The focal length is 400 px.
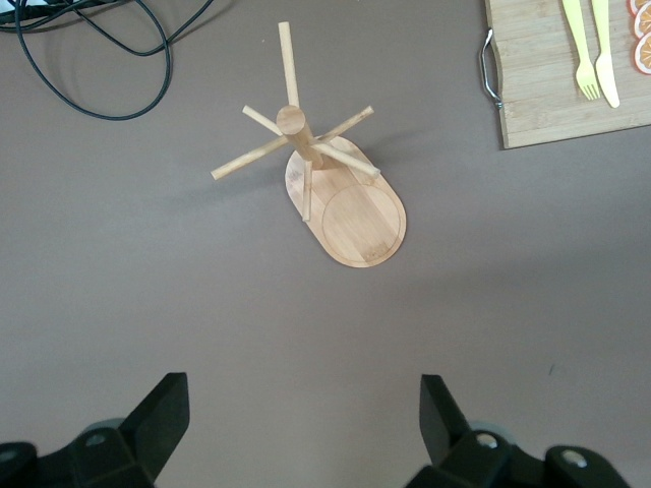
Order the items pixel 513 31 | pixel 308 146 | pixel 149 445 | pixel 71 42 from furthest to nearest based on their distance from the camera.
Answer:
pixel 71 42, pixel 513 31, pixel 308 146, pixel 149 445

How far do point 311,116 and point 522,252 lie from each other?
1.281 ft

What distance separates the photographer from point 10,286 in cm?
64.1

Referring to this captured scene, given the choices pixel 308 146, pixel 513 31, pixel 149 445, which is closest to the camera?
pixel 149 445

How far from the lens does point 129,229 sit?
0.629m

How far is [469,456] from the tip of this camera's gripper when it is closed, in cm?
8.0

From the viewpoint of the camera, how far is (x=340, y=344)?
2.085 feet

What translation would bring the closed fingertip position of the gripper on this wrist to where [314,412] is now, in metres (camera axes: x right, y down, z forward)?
(-0.012, 0.208, 0.483)

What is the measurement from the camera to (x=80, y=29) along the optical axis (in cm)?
60.5

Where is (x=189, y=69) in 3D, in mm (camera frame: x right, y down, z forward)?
(-215, -276, 605)

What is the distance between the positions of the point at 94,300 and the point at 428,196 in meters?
0.564

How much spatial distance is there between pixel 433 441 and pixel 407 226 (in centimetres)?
50.2

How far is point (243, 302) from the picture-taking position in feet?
2.080

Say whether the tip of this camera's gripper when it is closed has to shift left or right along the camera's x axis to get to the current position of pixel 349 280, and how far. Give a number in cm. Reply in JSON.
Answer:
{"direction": "right", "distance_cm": 4.3}

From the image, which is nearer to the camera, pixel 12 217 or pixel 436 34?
pixel 436 34

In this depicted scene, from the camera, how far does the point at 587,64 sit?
1.856 ft

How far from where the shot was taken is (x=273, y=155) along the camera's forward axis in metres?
0.614

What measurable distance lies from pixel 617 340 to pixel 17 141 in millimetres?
1005

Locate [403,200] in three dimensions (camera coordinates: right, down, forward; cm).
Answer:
(11.6, -7.4, 61.3)

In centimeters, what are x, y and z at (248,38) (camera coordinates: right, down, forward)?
(-12.2, -32.2, 59.9)

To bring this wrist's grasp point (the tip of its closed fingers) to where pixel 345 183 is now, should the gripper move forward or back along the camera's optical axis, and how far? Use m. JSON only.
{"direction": "forward", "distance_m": 0.440}

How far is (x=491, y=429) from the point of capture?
0.640 meters

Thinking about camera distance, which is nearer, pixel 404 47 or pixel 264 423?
pixel 404 47

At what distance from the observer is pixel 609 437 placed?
63.5 centimetres

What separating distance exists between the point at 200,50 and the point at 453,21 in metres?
0.385

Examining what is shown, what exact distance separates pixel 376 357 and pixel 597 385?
35.8 centimetres
